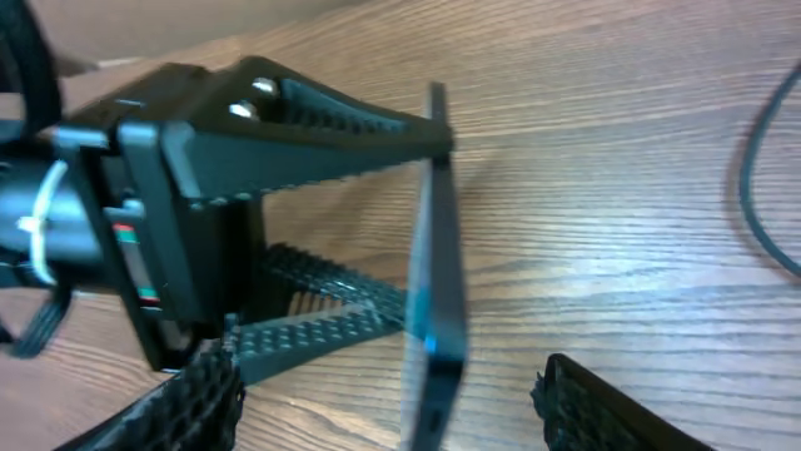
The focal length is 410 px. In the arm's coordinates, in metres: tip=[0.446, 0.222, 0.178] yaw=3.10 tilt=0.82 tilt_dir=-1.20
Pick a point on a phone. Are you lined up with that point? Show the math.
Phone: pixel (438, 298)
Going straight down, the gripper lands at: (513, 359)
Offset right in the image: about 0.015 m (measured in the arm's xy plane; from this camera angle, the point appears left of the landing spot)
Offset up in the image: about 0.015 m
Image right, in the arm's axes = (cos(yaw), sin(yaw)) = (cos(3.10), sin(3.10)) = (-0.999, 0.042)
Image up, in the arm's axes = (-sin(yaw), cos(yaw)) = (-0.042, -0.999)
Move = offset right * image right + offset up * image up = 0.015 * (-0.999, 0.042) + 0.015 * (-0.042, -0.999) = (-0.016, -0.014) m
Target = tip + move = (0.446, 0.222) + (-0.016, -0.014) = (0.430, 0.208) m
Length of the move = sqrt((-0.016)^2 + (-0.014)^2) = 0.021 m
Lined up (within 0.02 m)? 0.021 >= 0.02, so no
